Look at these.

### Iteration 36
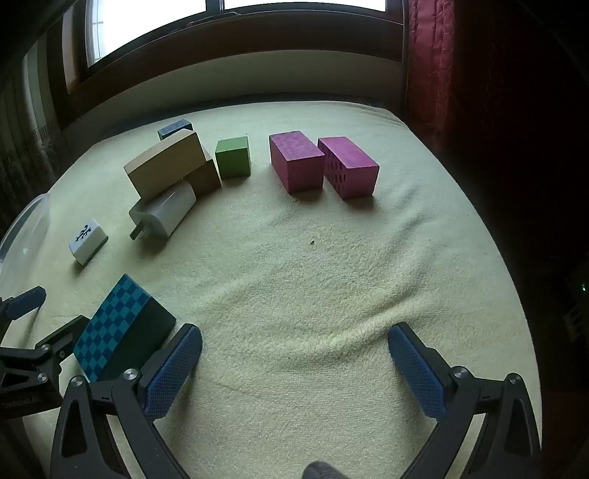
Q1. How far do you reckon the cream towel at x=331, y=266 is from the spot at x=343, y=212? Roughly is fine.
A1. 5 cm

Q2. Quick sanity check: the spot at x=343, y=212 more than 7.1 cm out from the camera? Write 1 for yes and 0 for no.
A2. 1

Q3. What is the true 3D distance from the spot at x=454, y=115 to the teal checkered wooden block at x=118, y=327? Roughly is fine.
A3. 46 cm


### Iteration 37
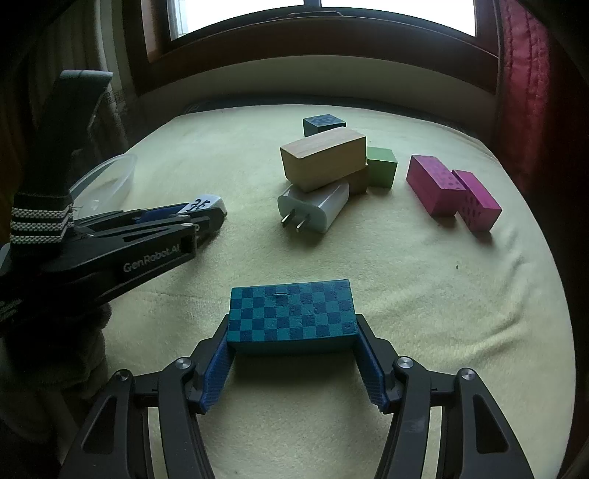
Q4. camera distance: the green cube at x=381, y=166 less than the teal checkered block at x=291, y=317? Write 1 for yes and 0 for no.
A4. 0

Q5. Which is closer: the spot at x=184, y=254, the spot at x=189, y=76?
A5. the spot at x=184, y=254

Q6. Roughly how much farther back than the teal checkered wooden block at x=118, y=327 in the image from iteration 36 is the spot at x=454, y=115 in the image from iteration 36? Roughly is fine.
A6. 16 cm

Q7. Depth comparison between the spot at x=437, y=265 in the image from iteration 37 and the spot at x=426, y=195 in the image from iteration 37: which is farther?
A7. the spot at x=426, y=195 in the image from iteration 37

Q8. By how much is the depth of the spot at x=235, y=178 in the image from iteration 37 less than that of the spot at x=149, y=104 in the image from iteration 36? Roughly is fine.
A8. 19 cm

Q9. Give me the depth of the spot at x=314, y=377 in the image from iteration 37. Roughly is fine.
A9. 12 cm

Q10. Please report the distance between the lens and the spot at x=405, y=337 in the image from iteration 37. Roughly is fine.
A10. 12 cm

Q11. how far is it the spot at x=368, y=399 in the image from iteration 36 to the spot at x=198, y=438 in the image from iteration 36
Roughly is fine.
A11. 9 cm

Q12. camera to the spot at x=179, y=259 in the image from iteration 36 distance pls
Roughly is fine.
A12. 15 cm

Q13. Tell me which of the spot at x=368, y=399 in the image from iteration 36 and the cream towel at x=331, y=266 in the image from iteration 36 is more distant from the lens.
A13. the cream towel at x=331, y=266 in the image from iteration 36

